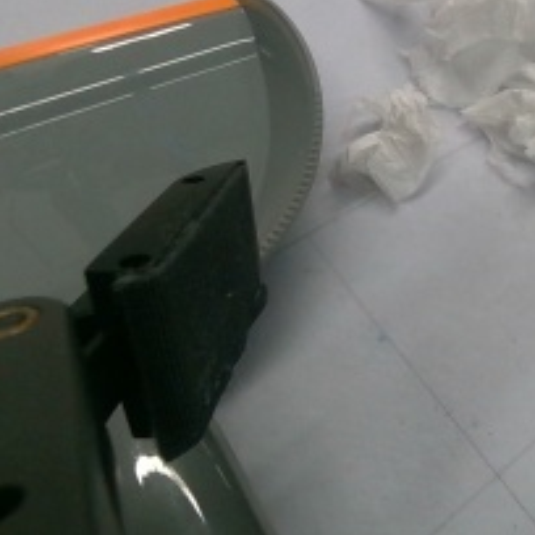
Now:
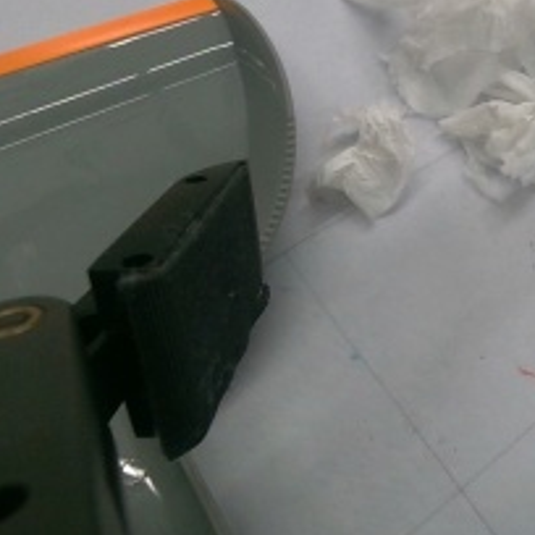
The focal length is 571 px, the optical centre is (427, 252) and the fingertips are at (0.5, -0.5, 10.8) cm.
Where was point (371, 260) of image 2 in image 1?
[396, 243]
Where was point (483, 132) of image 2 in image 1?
[507, 119]
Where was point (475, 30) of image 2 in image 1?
[498, 18]
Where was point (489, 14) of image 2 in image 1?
[511, 2]
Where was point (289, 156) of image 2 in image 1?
[315, 142]
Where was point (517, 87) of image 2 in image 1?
out of view
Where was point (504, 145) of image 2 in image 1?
[528, 131]
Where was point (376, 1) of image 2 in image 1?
out of view
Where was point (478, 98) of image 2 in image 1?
[499, 88]
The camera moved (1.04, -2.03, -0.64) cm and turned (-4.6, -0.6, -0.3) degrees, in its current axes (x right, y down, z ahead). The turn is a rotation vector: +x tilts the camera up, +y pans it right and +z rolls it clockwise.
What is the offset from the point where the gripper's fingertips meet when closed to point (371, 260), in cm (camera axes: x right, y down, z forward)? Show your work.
Match in image 1: (396, 243)
Lens distortion: small
With the camera's turn undone = (396, 243) rotated by (4.6, 0.6, 0.3) degrees = (402, 197)
Parallax in y = 197 - 260 = -63 px
Pixels from centre = 197 - 252 = -55 px
Depth = (focal length · move down - pixels from centre · move ahead) / parallax = (571 · (-2.03) - (-55) · (-0.64)) / (-63) = (-1159.13 - 35.2) / (-63) = -1194.33 / (-63) = 19.0 cm
Right of the camera = (x - centre x) · depth / focal length = (371 - 427) · 19.0 / 571 = -1.9 cm
Down from the camera = (y - centre y) · depth / focal length = (260 - 252) · 19.0 / 571 = 0.3 cm
From the fingertips = (right, down, depth) - fingertips = (-1.9, 0.3, 19.0) - (0.5, -0.5, 10.8) = (-2.4, 0.8, 8.2) cm
If I closed now, would that point be between the fingertips? no
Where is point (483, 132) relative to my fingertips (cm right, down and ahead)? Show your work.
Match in image 1: (507, 119)
Lens distortion: small
With the camera's turn undone = (507, 119) rotated by (4.6, 0.6, 0.3) degrees = (516, 70)
Parallax in y = 70 - 132 = -62 px
Pixels from centre = 70 - 252 = -182 px
Depth = (focal length · move down - pixels from centre · move ahead) / parallax = (571 · (-2.03) - (-182) · (-0.64)) / (-62) = (-1159.13 - 116.48) / (-62) = -1275.61 / (-62) = 20.6 cm
Right of the camera = (x - centre x) · depth / focal length = (483 - 427) · 20.6 / 571 = 2.0 cm
Down from the camera = (y - centre y) · depth / focal length = (132 - 252) · 20.6 / 571 = -4.3 cm
From the fingertips = (right, down, depth) - fingertips = (2.0, -4.3, 20.6) - (0.5, -0.5, 10.8) = (1.5, -3.8, 9.8) cm
If I closed now, would that point be between the fingertips? no
